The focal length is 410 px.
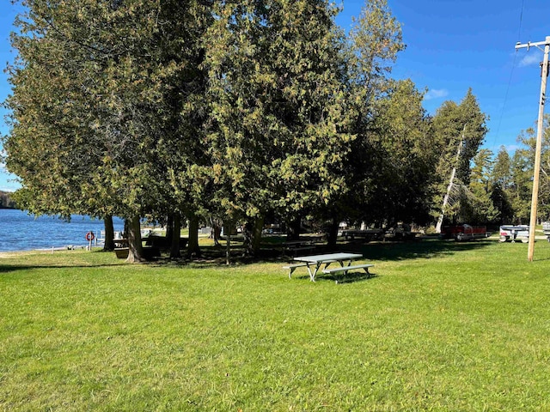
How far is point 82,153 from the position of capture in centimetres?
1368

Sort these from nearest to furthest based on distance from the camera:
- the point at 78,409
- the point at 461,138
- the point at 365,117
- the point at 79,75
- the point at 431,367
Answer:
the point at 78,409 < the point at 431,367 < the point at 79,75 < the point at 365,117 < the point at 461,138

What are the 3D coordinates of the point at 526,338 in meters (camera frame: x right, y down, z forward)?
(3.22, 1.70, 5.23)

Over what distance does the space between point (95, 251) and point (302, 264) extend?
54.8 feet

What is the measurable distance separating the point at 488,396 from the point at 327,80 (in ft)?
38.3

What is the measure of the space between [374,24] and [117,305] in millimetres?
16662

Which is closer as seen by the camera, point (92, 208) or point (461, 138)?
point (92, 208)

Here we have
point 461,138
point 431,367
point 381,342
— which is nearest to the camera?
point 431,367

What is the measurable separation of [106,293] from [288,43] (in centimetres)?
973

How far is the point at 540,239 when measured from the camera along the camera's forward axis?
29.0m

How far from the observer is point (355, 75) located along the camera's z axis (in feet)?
52.6

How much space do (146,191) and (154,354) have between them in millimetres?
8926

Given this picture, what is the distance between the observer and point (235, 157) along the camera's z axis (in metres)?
12.6

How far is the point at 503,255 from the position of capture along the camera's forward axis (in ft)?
55.0

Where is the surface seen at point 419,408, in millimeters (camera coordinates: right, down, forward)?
(1213, 1695, 3412)

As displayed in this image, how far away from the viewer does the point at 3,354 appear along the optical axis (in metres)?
4.59

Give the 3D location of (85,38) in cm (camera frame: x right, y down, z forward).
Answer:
(-603, -535, 1297)

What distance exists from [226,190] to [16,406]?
10296 millimetres

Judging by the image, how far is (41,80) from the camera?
42.1 ft

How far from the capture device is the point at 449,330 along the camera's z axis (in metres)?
5.55

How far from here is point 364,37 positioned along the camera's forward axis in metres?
18.3

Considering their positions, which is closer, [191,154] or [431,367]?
[431,367]

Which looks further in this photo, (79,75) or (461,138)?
(461,138)
